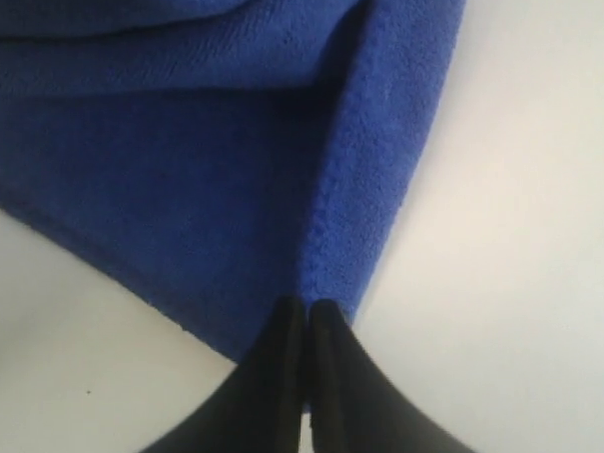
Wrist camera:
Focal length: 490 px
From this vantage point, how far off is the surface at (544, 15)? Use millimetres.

Roughly 163 mm from the viewpoint.

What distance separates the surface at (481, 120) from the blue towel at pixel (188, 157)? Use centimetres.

approx 9 cm

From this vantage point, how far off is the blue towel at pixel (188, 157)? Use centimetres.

Close to 15 cm.

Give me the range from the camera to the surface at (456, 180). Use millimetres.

154 mm from the camera.

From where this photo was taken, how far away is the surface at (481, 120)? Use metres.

That's 0.16 m.

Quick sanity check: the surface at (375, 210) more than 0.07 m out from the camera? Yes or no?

yes

